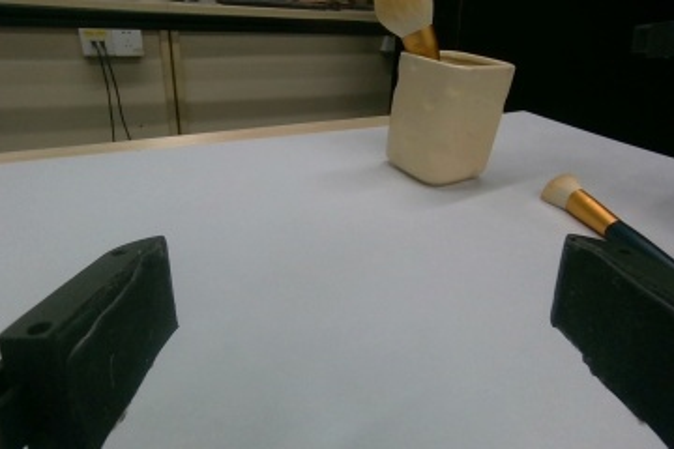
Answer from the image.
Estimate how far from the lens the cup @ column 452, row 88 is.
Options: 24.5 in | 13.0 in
13.0 in
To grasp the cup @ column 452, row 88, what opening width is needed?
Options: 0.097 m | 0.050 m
0.097 m
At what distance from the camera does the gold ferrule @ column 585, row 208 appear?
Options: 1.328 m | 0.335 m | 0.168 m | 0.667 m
0.335 m
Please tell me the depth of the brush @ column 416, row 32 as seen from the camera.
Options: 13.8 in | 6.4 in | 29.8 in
13.8 in
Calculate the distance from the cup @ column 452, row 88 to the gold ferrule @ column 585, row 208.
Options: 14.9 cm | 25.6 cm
14.9 cm
